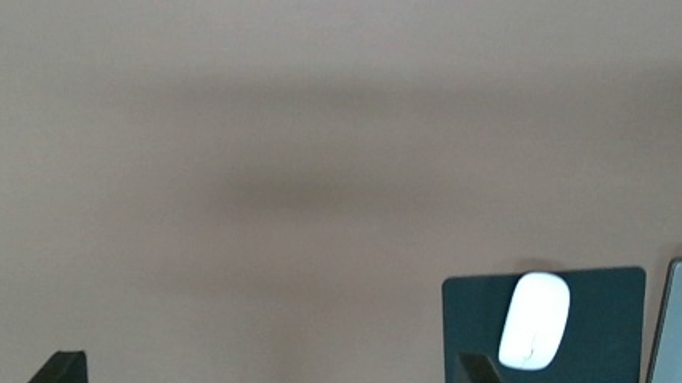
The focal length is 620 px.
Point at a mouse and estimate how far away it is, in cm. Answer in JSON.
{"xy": [539, 305], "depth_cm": 62.5}
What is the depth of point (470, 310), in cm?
64.8
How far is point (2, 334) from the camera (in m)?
0.692
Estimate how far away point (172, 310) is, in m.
0.671
